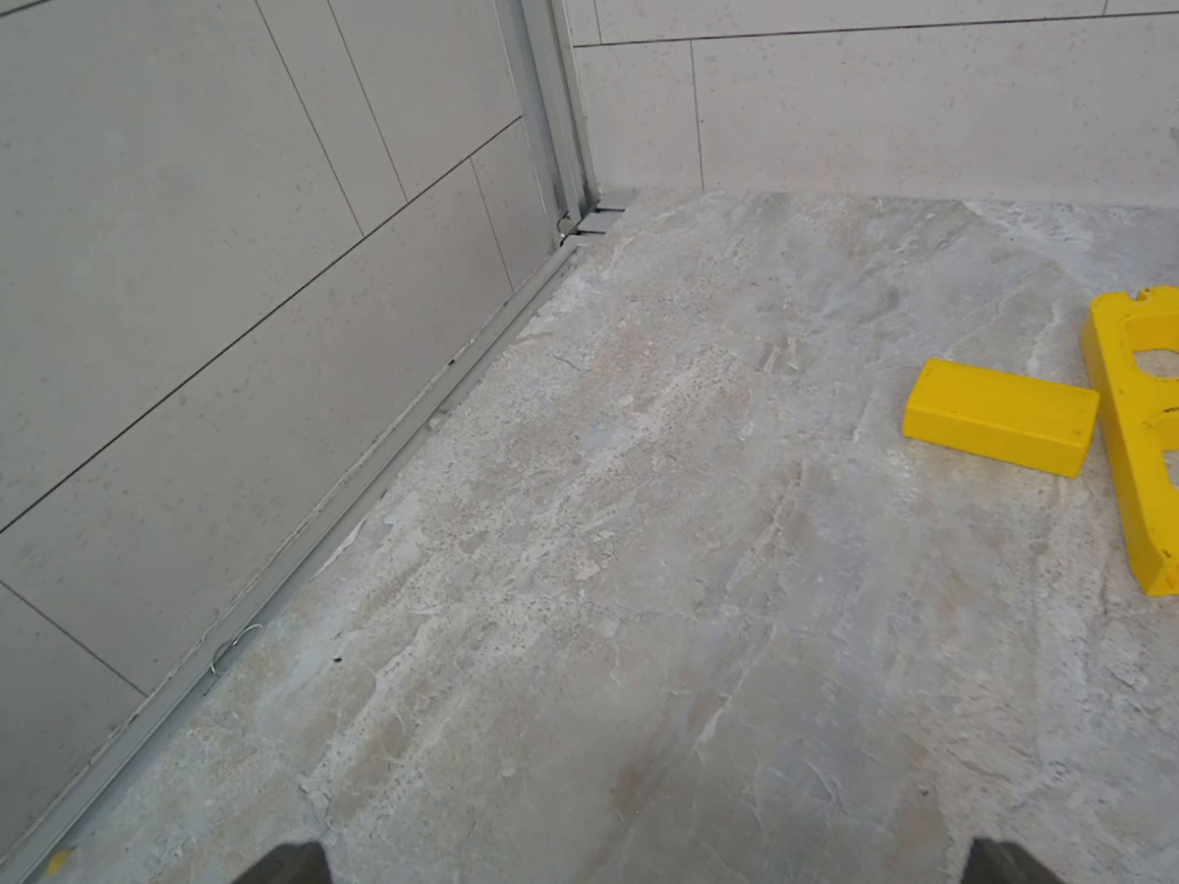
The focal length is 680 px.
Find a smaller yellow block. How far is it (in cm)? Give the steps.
Pixel: (1019, 419)
Edges: (992, 458), (1009, 374)
Span in pixels = sqrt((1009 - 992)^2 + (458 - 374)^2) = 86 px
Real span: about 3.0 cm
Distance = focal length * real span / span in pixels = 680 * 3.0 / 86 = 23.7 cm
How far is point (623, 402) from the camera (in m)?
0.301
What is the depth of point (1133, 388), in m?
0.232
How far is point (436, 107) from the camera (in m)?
0.391
